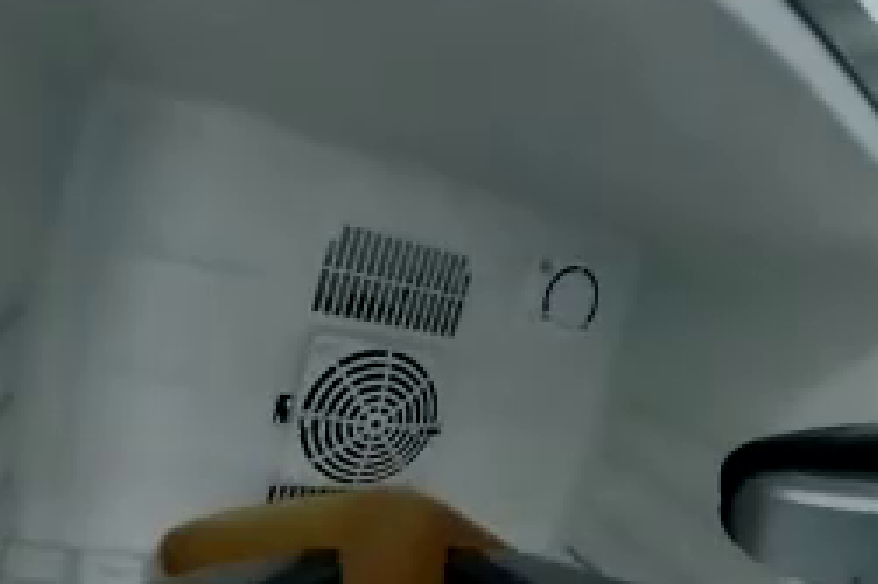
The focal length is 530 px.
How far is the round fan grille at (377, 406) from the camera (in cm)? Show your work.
Physical size ~ 7.9 cm
Opposite edges: (317, 467), (421, 363)
Size in the image = sqrt((421 - 317)**2 + (467 - 363)**2) = 147 px
Distance from the camera = focal length * physical size / size in the image = 530 * 7.9 / 147 = 28.5 cm
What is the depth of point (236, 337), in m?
0.255
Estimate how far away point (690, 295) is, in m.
0.302
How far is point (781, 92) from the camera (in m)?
0.085
